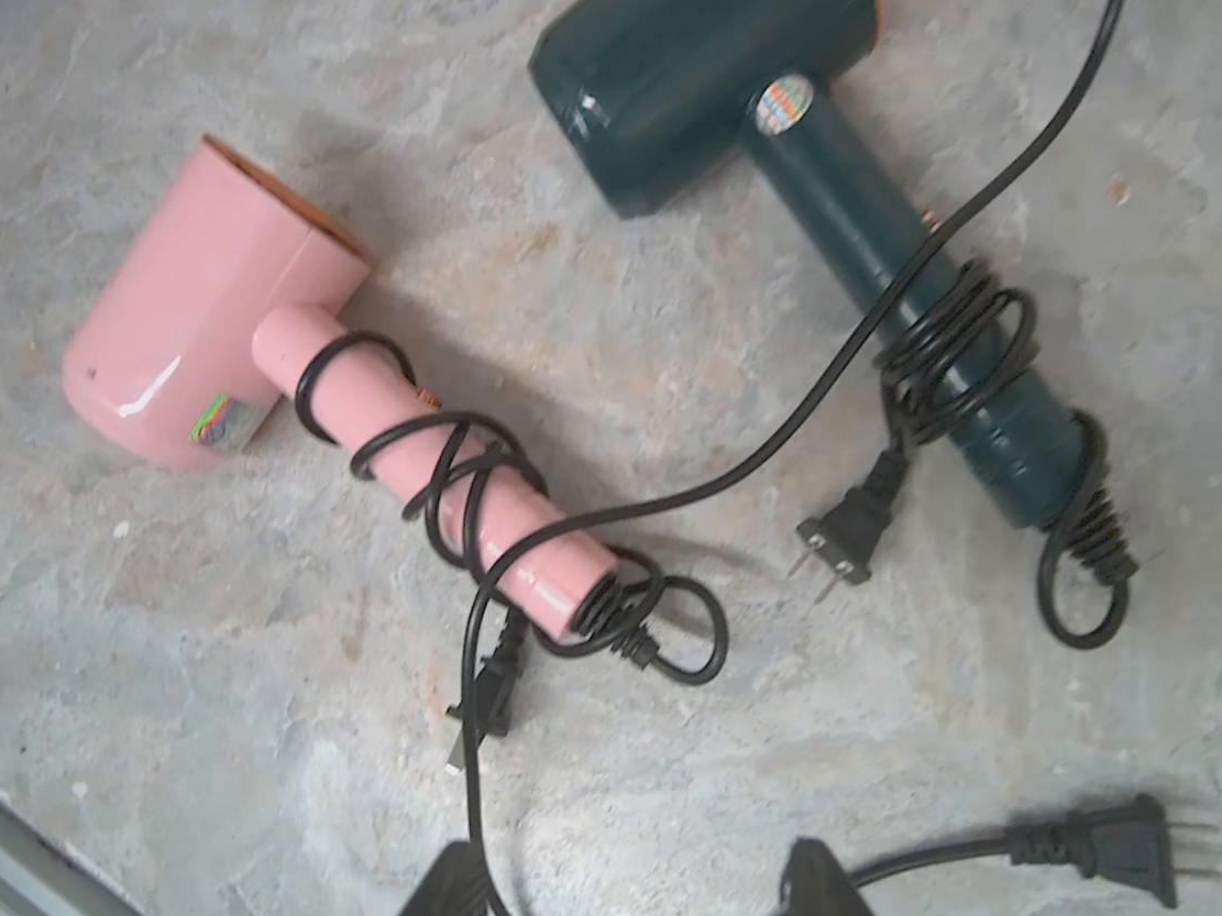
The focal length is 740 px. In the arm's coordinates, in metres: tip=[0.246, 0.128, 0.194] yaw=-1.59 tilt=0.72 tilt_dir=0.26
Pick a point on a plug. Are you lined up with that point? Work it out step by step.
Plug: at (843, 538)
Where the gripper would land if lowered vertically: (754, 715)
Gap right in the image ≈ 0.034 m
Gap up in the image ≈ 0.058 m
Image right, in the arm's axes = (cos(yaw), sin(yaw)) = (cos(-1.59), sin(-1.59)) = (-0.019, -1.000)
Image up, in the arm's axes = (-sin(yaw), cos(yaw)) = (1.000, -0.019)
Move = gap right × image right + gap up × image up = 0.034 × (-0.019, -1.000) + 0.058 × (1.000, -0.019) = (0.057, -0.035) m
Target = tip + move = (0.246, 0.128) + (0.057, -0.035) = (0.303, 0.093) m
Length of the move = √(0.057² + (-0.035)²) = 0.067 m
Lined up (within 0.02 m)? 0.067 ≥ 0.02, so no
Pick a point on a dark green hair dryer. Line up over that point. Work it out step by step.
Dark green hair dryer: at (696, 57)
Where the gripper would land if lowered vertically: (754, 715)
Gap right in the image ≈ -0.008 m
Gap up in the image ≈ 0.205 m
Image right, in the arm's axes = (cos(yaw), sin(yaw)) = (cos(-1.59), sin(-1.59)) = (-0.019, -1.000)
Image up, in the arm's axes = (-sin(yaw), cos(yaw)) = (1.000, -0.019)
Move = gap right × image right + gap up × image up = -0.008 × (-0.019, -1.000) + 0.205 × (1.000, -0.019) = (0.205, 0.004) m
Target = tip + move = (0.246, 0.128) + (0.205, 0.004) = (0.451, 0.132) m
Length of the move = √(0.205² + 0.004²) = 0.205 m
Lined up already (within 0.02 m)? 0.205 ≥ 0.02, so no
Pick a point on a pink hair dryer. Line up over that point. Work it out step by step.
Pink hair dryer: at (212, 327)
Where the gripper would land if lowered vertically: (754, 715)
Gap right in the image ≈ -0.198 m
Gap up in the image ≈ 0.133 m
Image right, in the arm's axes = (cos(yaw), sin(yaw)) = (cos(-1.59), sin(-1.59)) = (-0.019, -1.000)
Image up, in the arm's axes = (-sin(yaw), cos(yaw)) = (1.000, -0.019)
Move = gap right × image right + gap up × image up = -0.198 × (-0.019, -1.000) + 0.133 × (1.000, -0.019) = (0.137, 0.195) m
Target = tip + move = (0.246, 0.128) + (0.137, 0.195) = (0.383, 0.323) m
Length of the move = √(0.137² + 0.195²) = 0.238 m
Lined up already (within 0.02 m)? 0.238 ≥ 0.02, so no
